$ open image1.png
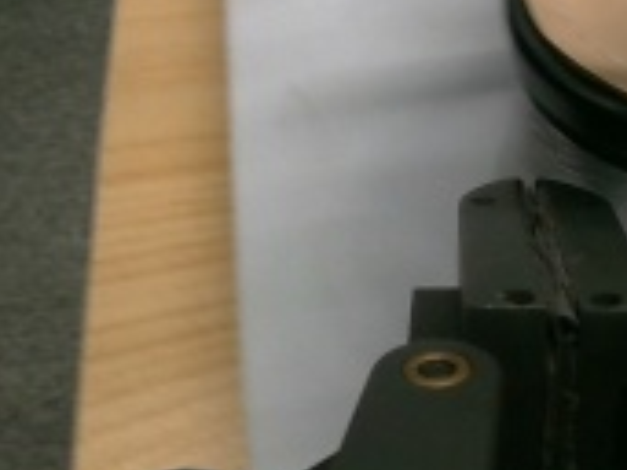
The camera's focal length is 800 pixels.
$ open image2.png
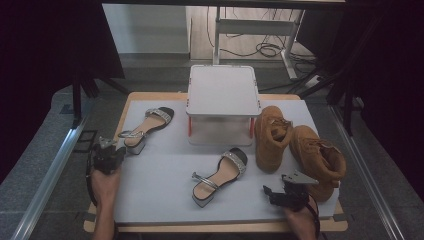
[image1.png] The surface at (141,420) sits 148 mm from the camera.
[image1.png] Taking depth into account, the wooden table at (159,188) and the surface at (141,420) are 52 mm apart.
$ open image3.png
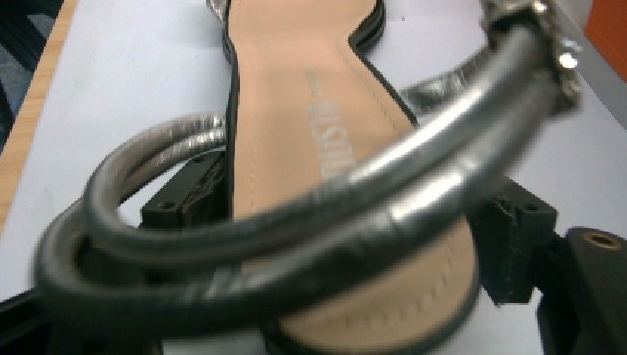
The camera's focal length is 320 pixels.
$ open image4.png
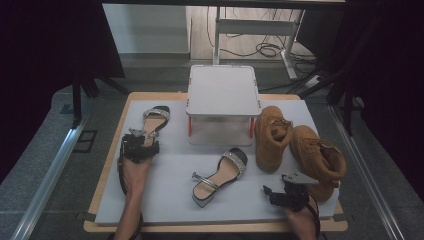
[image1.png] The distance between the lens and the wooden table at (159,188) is 178 mm.
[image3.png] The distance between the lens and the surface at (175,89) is 155 mm.
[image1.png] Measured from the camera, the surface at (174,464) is 142 mm away.
